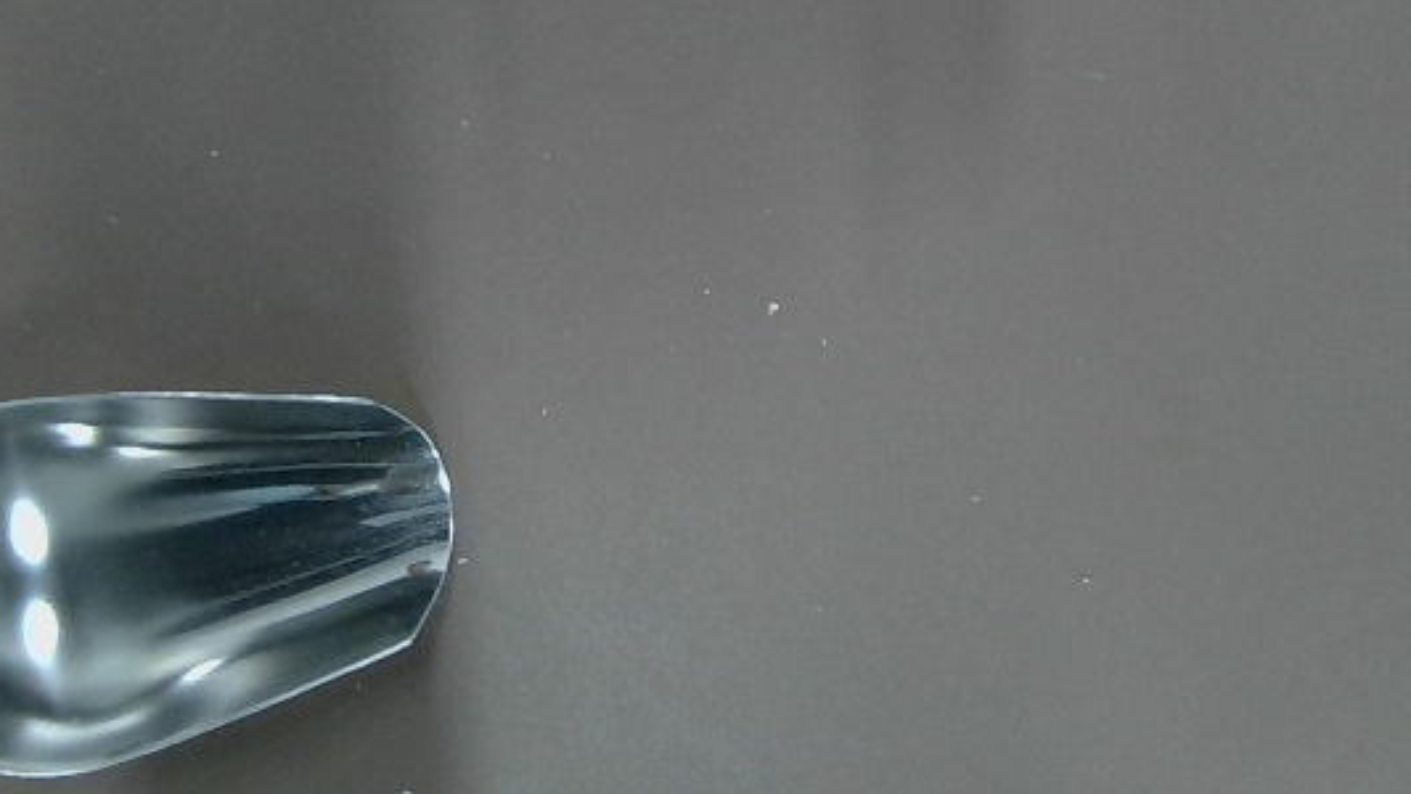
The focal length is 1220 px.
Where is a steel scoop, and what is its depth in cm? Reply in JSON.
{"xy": [86, 580], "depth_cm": 33.2}
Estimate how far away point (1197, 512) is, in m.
0.351
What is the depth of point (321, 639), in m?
0.335
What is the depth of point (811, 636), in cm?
35.4
